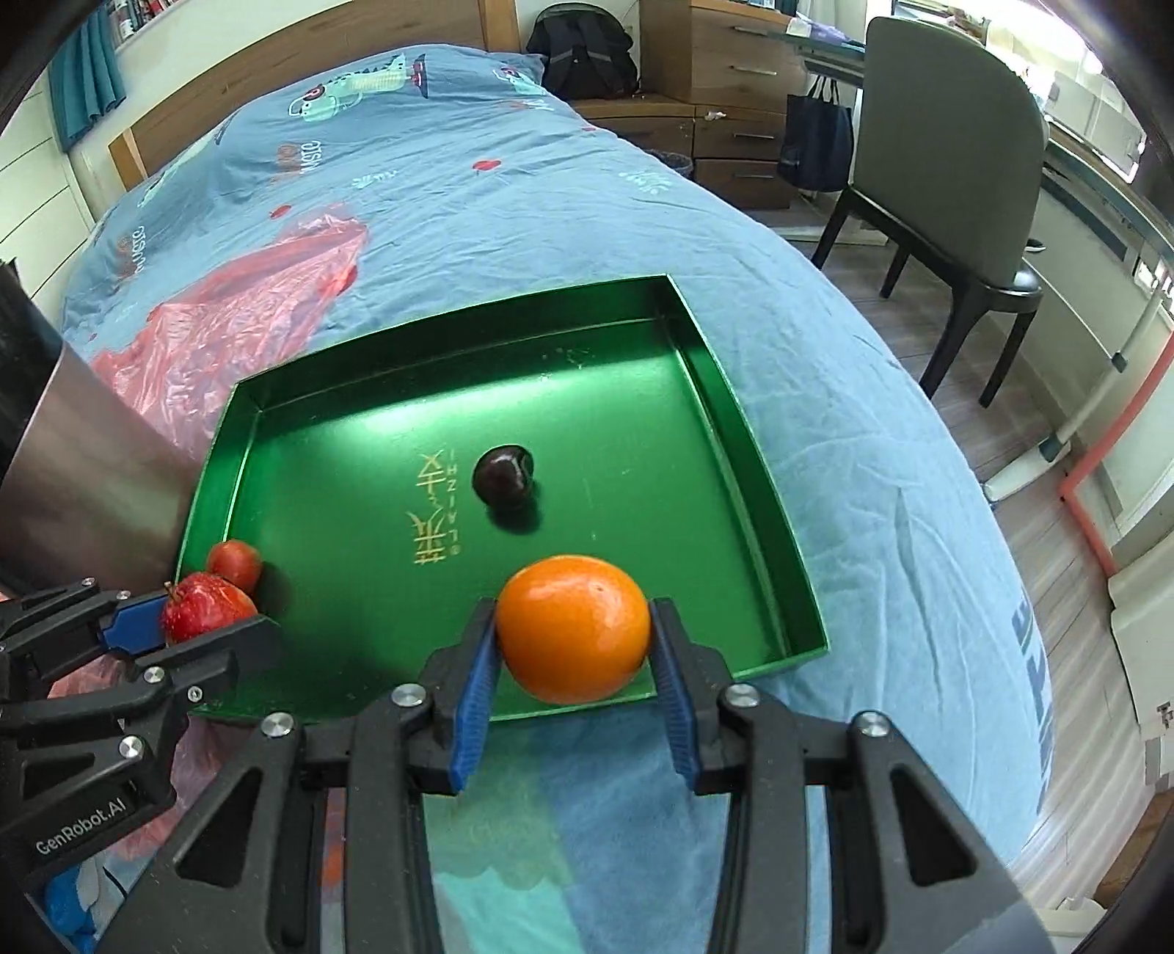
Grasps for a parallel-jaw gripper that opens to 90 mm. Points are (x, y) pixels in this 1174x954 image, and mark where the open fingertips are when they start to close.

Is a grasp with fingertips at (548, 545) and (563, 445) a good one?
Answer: No

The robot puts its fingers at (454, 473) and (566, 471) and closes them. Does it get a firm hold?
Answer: Yes

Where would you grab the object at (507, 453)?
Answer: [[457, 509], [559, 465]]

